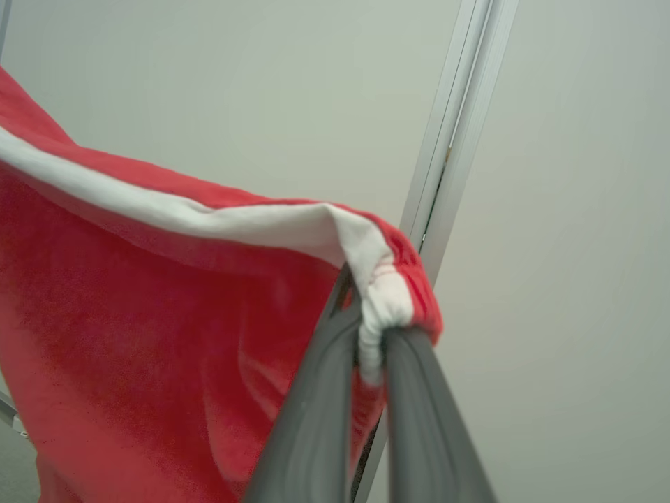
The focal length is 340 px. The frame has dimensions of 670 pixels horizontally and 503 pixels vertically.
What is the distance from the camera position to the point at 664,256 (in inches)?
14.66

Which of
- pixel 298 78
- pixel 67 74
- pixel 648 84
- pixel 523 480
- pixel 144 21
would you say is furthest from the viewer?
pixel 67 74

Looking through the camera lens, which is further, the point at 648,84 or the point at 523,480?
the point at 523,480

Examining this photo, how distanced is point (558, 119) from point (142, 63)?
68.4cm

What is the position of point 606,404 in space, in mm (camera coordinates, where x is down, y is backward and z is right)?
(198, -401, 348)

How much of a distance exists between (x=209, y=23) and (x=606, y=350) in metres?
0.77

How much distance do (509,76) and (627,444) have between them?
507mm

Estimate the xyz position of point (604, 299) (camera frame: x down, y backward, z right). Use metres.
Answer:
(0.061, -0.398, 0.341)

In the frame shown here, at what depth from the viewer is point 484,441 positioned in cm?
45.8

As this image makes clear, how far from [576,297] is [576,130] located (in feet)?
0.71

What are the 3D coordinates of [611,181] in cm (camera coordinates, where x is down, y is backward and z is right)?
(-8.8, -39.2, 34.8)

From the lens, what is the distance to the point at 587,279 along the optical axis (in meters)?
0.41

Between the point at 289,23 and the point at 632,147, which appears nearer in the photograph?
the point at 632,147

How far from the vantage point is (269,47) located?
551 millimetres

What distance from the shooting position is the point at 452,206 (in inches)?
18.24

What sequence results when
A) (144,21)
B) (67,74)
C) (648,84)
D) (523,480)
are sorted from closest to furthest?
(648,84) < (523,480) < (144,21) < (67,74)

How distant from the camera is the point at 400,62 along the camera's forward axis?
1.578 feet

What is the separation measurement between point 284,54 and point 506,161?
376mm

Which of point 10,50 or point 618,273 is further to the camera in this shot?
point 10,50

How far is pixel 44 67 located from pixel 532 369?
1027mm

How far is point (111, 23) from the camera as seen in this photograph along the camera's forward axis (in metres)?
0.65

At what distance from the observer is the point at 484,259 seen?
450 mm

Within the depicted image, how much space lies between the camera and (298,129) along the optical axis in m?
0.54
